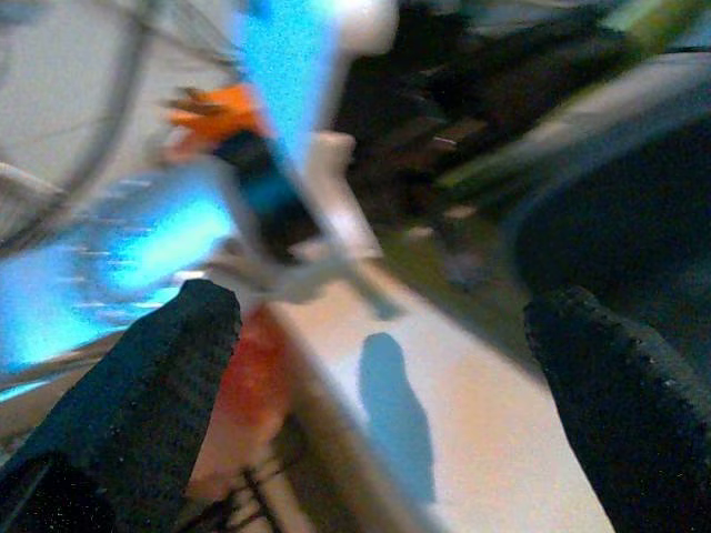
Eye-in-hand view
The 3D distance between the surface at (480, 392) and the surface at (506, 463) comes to thirty-two millimetres.
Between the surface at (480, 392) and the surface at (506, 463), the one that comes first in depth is the surface at (506, 463).
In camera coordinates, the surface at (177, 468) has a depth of seventy-two millimetres.
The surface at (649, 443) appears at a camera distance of sixty-four millimetres.
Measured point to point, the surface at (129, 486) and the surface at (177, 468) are thirteen millimetres apart.
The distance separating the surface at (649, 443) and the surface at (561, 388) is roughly twenty-three millimetres.
